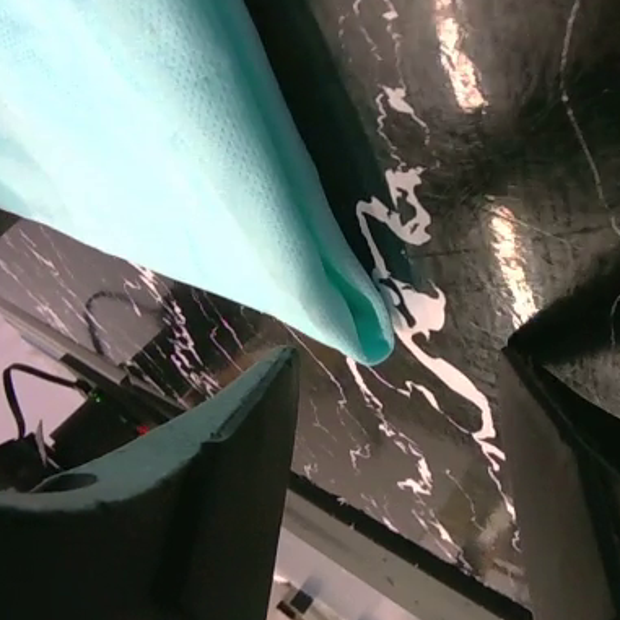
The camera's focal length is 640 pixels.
The teal cloth at (69, 43) is located 0.099 metres from the end effector's fingertips.
